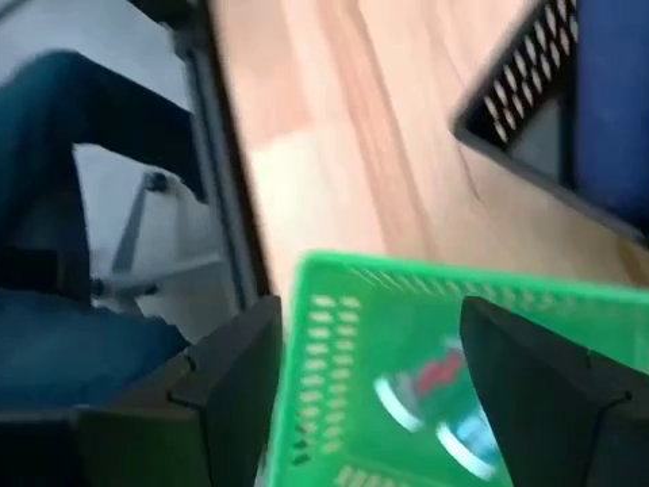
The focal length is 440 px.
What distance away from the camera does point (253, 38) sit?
283 millimetres

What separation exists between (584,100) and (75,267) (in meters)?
0.637

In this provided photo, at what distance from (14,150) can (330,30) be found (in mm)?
491

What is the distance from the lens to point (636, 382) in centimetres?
6.3

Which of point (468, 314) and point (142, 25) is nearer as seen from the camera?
point (468, 314)

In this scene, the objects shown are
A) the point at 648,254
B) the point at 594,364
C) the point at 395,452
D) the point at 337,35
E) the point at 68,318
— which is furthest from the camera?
the point at 68,318

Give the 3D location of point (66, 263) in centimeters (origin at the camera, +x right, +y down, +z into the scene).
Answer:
(-34.8, 2.7, 60.0)

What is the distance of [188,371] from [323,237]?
0.599ft

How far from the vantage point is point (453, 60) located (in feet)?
0.756

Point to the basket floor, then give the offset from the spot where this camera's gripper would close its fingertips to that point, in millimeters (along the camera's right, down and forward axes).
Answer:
[448, 405], offset (46, 59, 99)

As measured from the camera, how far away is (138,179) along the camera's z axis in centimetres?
138.4

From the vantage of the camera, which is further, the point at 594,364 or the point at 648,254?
the point at 648,254

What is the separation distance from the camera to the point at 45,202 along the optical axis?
1.941 ft

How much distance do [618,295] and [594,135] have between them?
6.4 cm

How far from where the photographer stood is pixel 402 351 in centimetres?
22.1

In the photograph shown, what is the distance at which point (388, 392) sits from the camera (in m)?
0.203

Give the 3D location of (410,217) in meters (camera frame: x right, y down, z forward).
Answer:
(0.045, -0.014, 0.229)

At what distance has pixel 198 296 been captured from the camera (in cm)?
120.4
